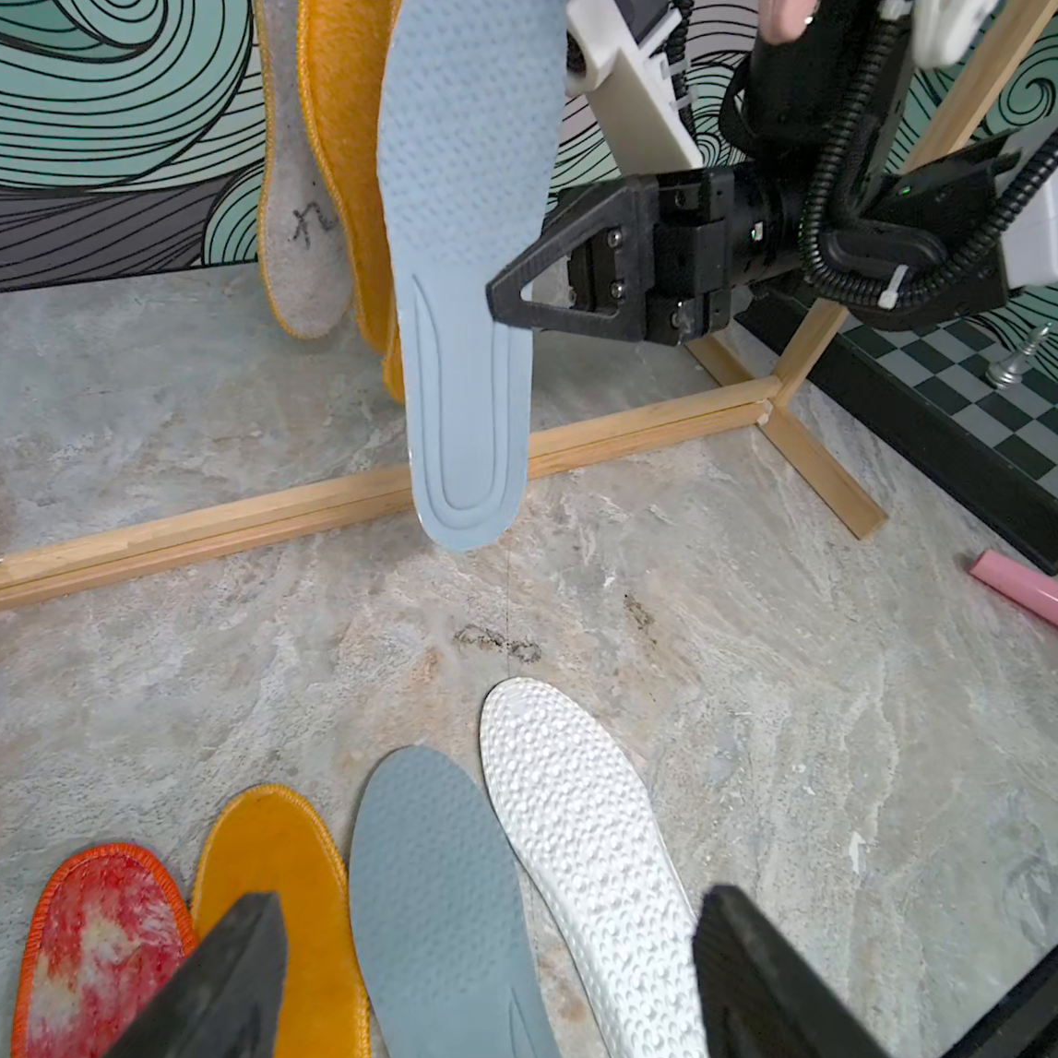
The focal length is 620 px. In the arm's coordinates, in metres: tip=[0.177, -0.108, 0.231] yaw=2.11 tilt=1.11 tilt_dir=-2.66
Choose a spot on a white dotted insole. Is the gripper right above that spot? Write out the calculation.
White dotted insole: at (579, 844)
Where the gripper would land: (421, 1008)
Gap right in the image ≈ 0.079 m
Gap up in the image ≈ 0.068 m
Image right, in the arm's axes = (cos(yaw), sin(yaw)) = (cos(2.11), sin(2.11)) = (-0.513, 0.858)
Image up, in the arm's axes = (-sin(yaw), cos(yaw)) = (-0.858, -0.513)
Move = gap right × image right + gap up × image up = 0.079 × (-0.513, 0.858) + 0.068 × (-0.858, -0.513) = (-0.099, 0.033) m
Target = tip + move = (0.177, -0.108) + (-0.099, 0.033) = (0.078, -0.075) m
Distance to move = √((-0.099)² + 0.033²) = 0.104 m
Lined up (within 0.02 m)? 0.104 ≥ 0.02, so no
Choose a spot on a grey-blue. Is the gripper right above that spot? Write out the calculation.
Grey-blue: at (438, 910)
Where the gripper would land: (421, 1008)
Gap right in the image ≈ 0.005 m
Gap up in the image ≈ 0.036 m
Image right, in the arm's axes = (cos(yaw), sin(yaw)) = (cos(2.11), sin(2.11)) = (-0.513, 0.858)
Image up, in the arm's axes = (-sin(yaw), cos(yaw)) = (-0.858, -0.513)
Move = gap right × image right + gap up × image up = 0.005 × (-0.513, 0.858) + 0.036 × (-0.858, -0.513) = (-0.033, -0.014) m
Target = tip + move = (0.177, -0.108) + (-0.033, -0.014) = (0.144, -0.122) m
Distance to move = √((-0.033)² + (-0.014)²) = 0.036 m
Lined up (within 0.02 m)? 0.036 ≥ 0.02, so no
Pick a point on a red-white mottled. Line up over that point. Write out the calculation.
Red-white mottled: at (89, 957)
Where the gripper would land: (421, 1008)
Gap right in the image ≈ -0.145 m
Gap up in the image ≈ 0.015 m
Image right, in the arm's axes = (cos(yaw), sin(yaw)) = (cos(2.11), sin(2.11)) = (-0.513, 0.858)
Image up, in the arm's axes = (-sin(yaw), cos(yaw)) = (-0.858, -0.513)
Move = gap right × image right + gap up × image up = -0.145 × (-0.513, 0.858) + 0.015 × (-0.858, -0.513) = (0.062, -0.132) m
Target = tip + move = (0.177, -0.108) + (0.062, -0.132) = (0.239, -0.240) m
Distance to move = √(0.062² + (-0.132)²) = 0.146 m
Lined up already (within 0.02 m)? 0.146 ≥ 0.02, so no
